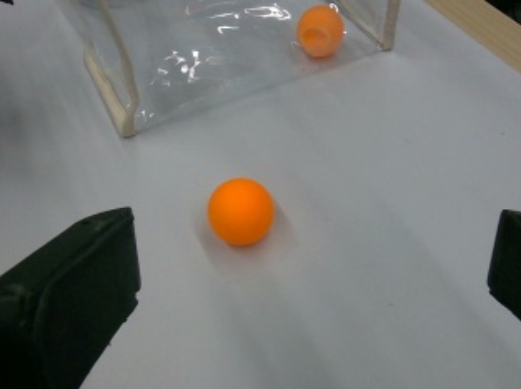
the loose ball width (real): 3.8 centimetres.
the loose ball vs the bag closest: The loose ball.
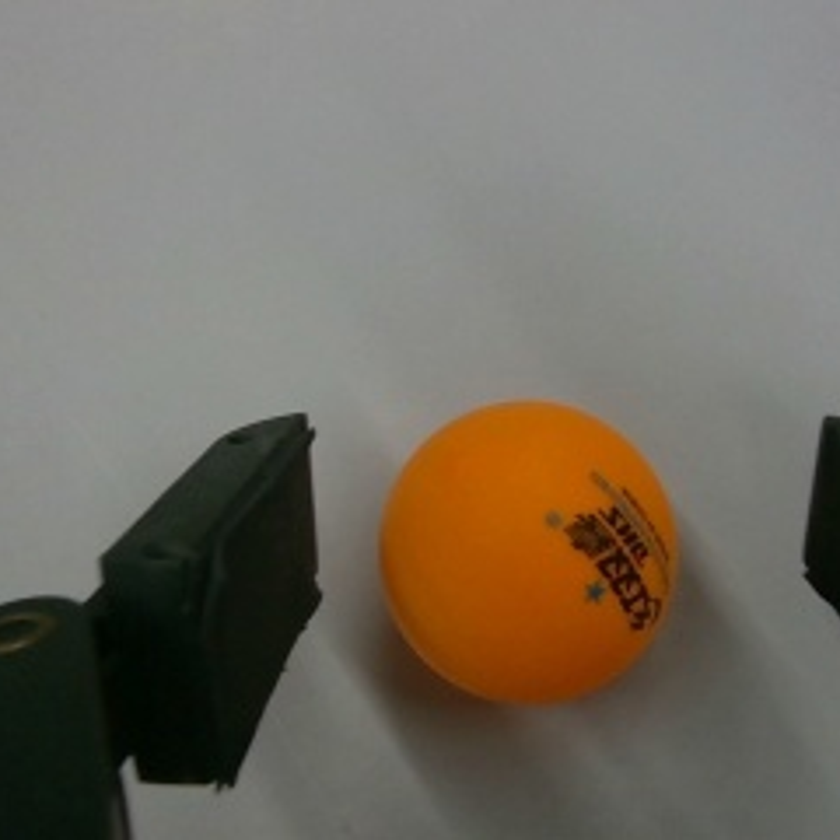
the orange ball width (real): 3.7 centimetres.
